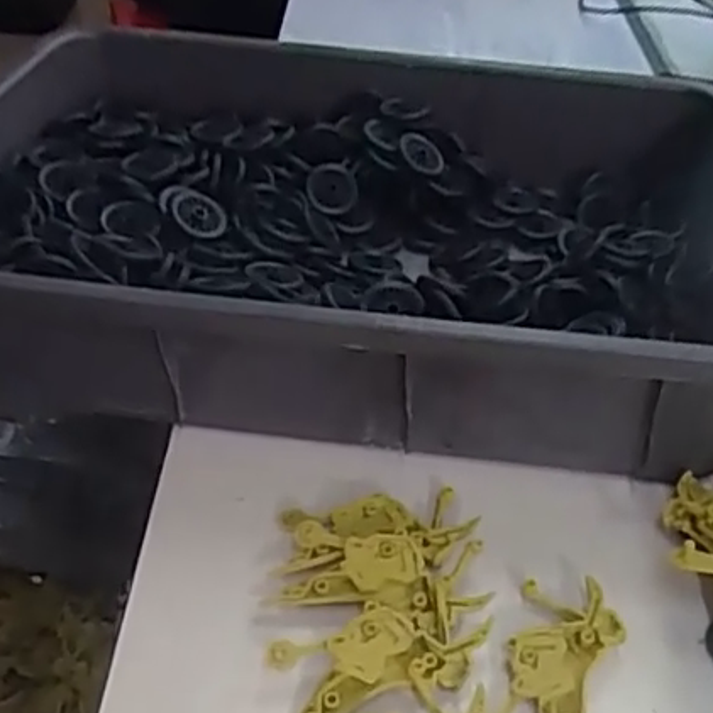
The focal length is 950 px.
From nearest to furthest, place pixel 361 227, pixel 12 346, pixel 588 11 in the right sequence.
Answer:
1. pixel 12 346
2. pixel 361 227
3. pixel 588 11

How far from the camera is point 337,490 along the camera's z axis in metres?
0.505

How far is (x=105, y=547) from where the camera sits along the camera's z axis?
2.566 ft

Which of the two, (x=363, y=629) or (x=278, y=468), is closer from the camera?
(x=363, y=629)

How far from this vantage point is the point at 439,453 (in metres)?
0.524

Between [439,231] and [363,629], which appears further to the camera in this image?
[439,231]

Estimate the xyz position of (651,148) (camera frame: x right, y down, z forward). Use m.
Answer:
(0.222, -0.156, 0.724)

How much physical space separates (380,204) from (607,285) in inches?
7.21

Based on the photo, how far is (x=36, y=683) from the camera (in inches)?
32.07

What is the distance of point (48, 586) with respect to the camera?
0.852m

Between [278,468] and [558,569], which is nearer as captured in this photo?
[558,569]

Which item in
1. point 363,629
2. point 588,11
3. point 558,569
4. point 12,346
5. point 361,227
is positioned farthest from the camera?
point 588,11

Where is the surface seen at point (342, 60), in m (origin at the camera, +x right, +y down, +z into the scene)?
(-0.008, -0.216, 0.733)

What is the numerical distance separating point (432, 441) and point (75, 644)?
44.8 centimetres

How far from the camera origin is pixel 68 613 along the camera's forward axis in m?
0.830

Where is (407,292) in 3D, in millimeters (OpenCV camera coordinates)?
(29, -35, 540)

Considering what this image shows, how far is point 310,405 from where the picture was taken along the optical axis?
1.689ft

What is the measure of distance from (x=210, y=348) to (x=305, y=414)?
0.064 m

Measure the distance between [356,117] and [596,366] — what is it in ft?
1.140

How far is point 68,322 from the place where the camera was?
491 millimetres

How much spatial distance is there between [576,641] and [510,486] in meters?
0.113

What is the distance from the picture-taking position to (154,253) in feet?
1.863

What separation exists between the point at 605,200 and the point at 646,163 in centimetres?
4.7
